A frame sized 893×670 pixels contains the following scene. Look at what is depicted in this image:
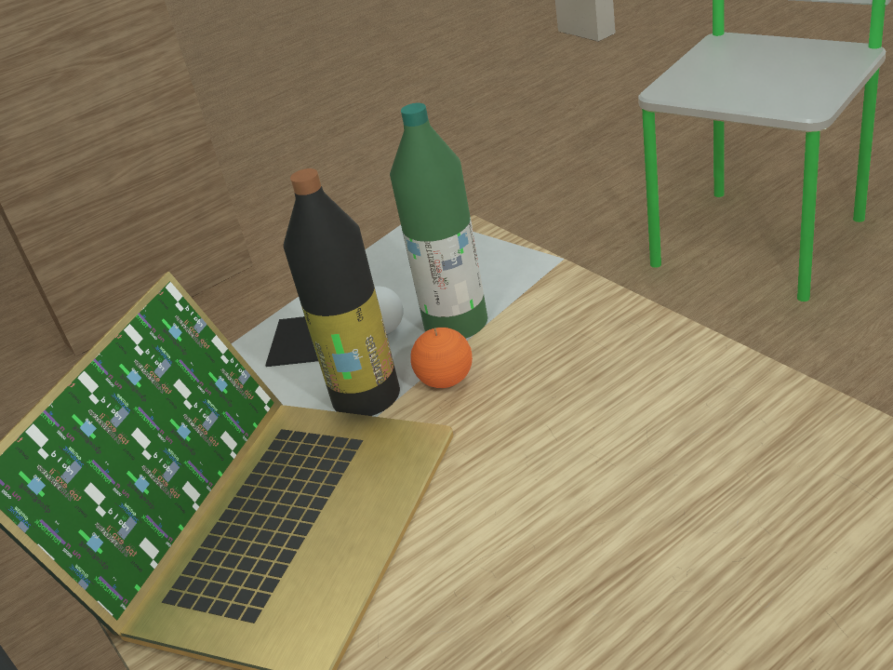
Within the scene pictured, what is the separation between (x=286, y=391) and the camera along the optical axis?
4.177 feet

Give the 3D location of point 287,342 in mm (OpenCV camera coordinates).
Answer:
(-218, 11, 1354)

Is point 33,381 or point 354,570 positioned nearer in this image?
point 354,570

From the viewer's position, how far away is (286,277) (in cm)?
277.2

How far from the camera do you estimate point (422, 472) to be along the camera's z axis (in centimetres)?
109.3

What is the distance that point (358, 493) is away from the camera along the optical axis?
108.3 cm

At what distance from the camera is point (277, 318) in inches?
55.66

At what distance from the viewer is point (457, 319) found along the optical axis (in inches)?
50.38

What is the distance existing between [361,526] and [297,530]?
0.231 ft

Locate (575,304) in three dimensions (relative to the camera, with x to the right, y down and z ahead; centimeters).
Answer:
(17.3, -4.1, 132.0)

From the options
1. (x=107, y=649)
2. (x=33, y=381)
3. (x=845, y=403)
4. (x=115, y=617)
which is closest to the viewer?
(x=115, y=617)

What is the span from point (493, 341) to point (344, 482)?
299mm

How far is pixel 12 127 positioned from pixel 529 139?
62.56 inches

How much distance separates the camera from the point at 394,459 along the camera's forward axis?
1118 millimetres

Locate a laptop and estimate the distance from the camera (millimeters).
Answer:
(209, 496), 1111 millimeters

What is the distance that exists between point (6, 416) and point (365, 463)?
1.677m

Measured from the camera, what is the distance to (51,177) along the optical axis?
2.398 meters

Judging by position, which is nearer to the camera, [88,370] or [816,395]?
[88,370]
